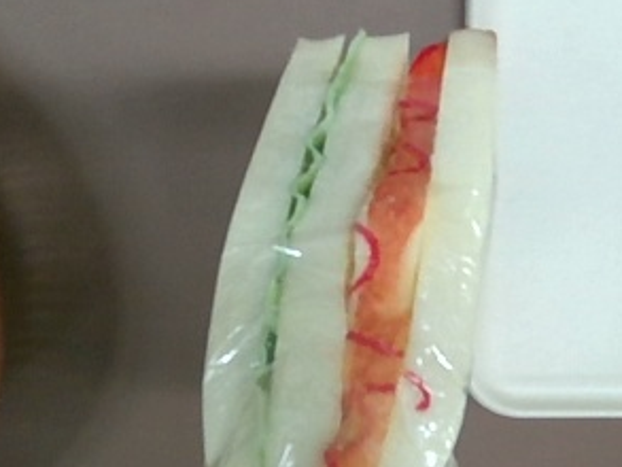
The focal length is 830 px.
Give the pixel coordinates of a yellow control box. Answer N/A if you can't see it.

N/A

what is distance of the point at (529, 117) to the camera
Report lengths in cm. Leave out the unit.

39

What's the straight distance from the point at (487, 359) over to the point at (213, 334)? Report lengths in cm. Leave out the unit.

30

